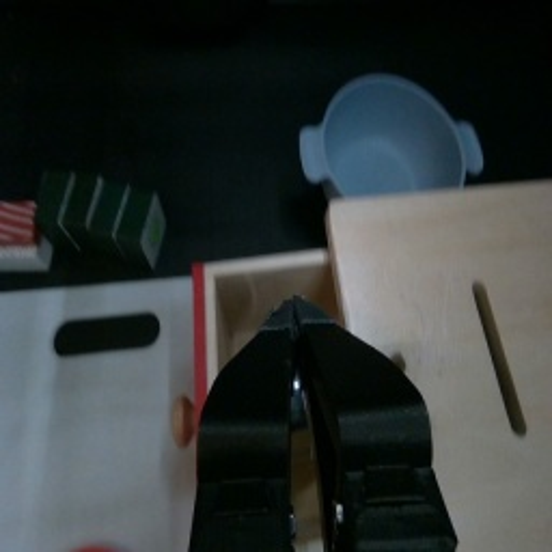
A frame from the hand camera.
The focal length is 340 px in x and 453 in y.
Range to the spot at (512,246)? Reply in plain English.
The depth is 143 millimeters.

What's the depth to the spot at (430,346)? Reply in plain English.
I'd say 132 millimeters.

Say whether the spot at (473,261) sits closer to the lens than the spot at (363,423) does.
No.

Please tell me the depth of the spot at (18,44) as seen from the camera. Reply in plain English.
Maybe 281 millimeters.

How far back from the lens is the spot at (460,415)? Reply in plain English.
126 millimeters or so.

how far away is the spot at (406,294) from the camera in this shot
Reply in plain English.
137 millimeters from the camera.

